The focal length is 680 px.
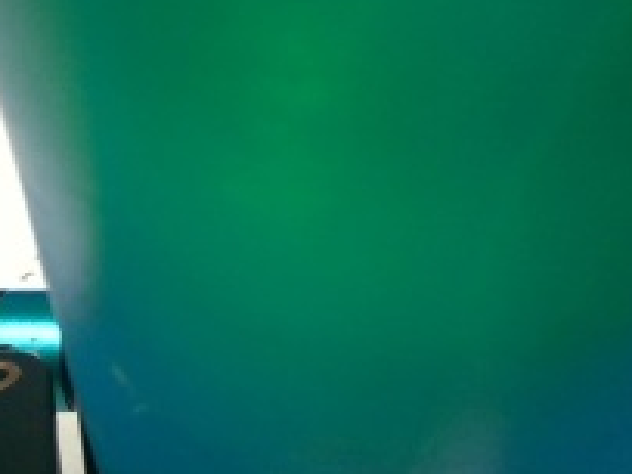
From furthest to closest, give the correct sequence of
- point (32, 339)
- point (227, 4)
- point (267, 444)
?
point (32, 339)
point (267, 444)
point (227, 4)

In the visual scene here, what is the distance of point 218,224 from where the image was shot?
0.149 ft

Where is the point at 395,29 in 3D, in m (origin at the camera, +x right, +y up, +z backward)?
(0.004, 0.011, -0.037)

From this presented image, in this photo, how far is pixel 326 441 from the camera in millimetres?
58

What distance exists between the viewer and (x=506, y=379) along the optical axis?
5.3cm

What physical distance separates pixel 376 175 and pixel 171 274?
0.017 meters

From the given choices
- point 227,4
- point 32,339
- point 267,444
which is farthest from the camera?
point 32,339

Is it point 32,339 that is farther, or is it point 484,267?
point 32,339

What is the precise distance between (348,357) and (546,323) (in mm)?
14

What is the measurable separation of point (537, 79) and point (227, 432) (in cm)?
3.9

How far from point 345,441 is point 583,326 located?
2.1 cm

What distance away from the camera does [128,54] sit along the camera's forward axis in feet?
0.129

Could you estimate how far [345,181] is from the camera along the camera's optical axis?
42mm

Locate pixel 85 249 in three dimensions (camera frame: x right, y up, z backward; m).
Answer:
(-0.018, -0.001, -0.052)

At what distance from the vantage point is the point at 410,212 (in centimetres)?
4.4

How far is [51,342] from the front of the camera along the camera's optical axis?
0.276 ft

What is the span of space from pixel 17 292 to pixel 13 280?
4.79 inches

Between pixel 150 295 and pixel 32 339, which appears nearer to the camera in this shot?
pixel 150 295

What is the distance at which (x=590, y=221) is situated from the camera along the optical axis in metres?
0.044

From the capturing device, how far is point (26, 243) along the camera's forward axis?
0.682ft

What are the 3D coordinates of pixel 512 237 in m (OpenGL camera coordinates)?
(0.012, 0.000, -0.045)

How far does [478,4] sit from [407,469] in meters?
0.040
